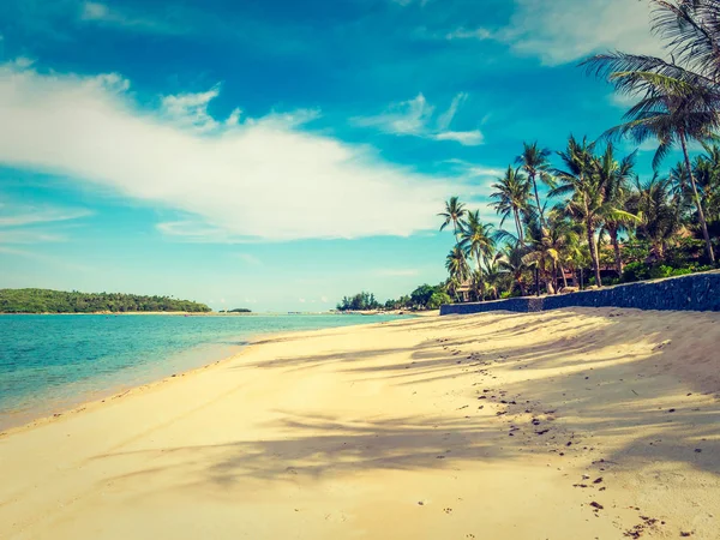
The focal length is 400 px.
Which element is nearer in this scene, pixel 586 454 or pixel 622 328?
pixel 586 454

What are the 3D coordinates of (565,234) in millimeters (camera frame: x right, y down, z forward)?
(18262, -3141, 35750)

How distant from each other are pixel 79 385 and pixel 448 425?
46.5 feet

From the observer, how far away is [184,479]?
5.07 meters

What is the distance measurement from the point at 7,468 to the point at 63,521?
9.84 feet

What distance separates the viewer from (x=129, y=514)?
4281 millimetres

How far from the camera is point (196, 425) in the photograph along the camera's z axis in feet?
25.6

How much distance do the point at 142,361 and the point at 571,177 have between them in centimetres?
3214

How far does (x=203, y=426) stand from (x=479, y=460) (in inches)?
210

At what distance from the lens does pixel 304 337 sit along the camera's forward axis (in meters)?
34.9

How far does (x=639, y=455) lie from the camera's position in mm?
4086

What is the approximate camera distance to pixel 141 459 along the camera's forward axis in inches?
239

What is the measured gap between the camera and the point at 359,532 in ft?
11.4

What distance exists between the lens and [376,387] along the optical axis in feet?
33.1

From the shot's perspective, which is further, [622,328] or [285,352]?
[285,352]

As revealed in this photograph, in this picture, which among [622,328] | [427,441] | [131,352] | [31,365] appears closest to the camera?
[427,441]

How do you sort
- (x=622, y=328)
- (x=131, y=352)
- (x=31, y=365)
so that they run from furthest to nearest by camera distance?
(x=131, y=352), (x=31, y=365), (x=622, y=328)

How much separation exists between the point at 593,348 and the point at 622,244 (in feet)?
147

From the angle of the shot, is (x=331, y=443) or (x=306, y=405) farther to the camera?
(x=306, y=405)

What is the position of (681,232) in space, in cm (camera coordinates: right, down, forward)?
(2928, -345, 3675)

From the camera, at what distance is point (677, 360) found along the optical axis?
7172 millimetres

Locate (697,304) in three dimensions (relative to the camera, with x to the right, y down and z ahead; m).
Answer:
(9.07, 0.92, 10.81)

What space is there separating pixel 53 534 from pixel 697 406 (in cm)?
736
